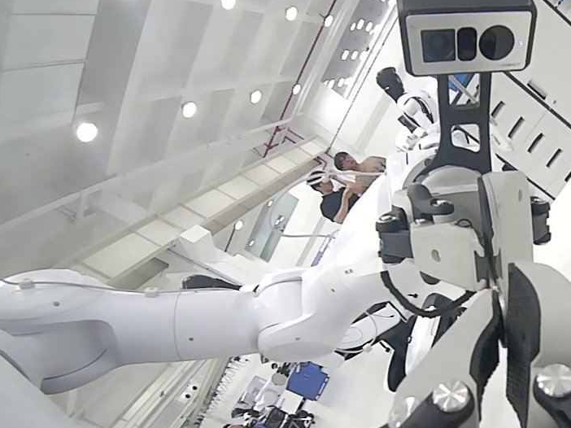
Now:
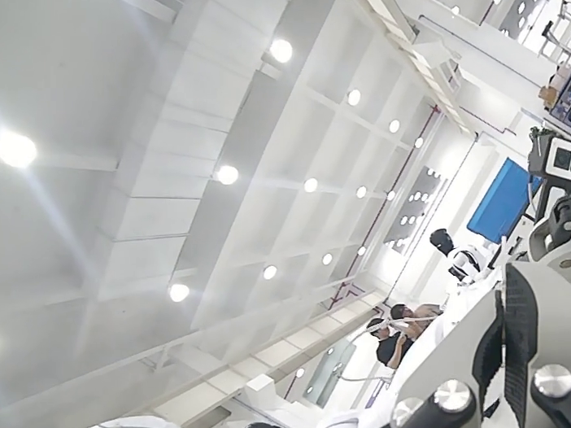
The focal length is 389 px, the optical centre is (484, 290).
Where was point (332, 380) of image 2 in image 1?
[274, 234]
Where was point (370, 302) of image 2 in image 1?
[310, 151]
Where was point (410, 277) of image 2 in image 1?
[355, 124]
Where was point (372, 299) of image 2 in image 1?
[313, 148]
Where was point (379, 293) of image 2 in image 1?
[320, 141]
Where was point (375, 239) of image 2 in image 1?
[311, 76]
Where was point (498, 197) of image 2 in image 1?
hidden
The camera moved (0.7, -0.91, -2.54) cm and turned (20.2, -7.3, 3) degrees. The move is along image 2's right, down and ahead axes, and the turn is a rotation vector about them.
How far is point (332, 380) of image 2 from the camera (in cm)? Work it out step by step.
Same point in image 1: (274, 234)
Lens distortion: too large to triangulate
Depth ≈ 636.3 cm
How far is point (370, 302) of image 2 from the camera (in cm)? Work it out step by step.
Same point in image 1: (310, 151)
Lens distortion: small
Without the rotation = (310, 151) rotated by (-20.2, 7.3, -3) degrees = (372, 304)
Shift in x = 372 − 370 = 2 px, too small to triangulate
Depth ≈ 674.2 cm
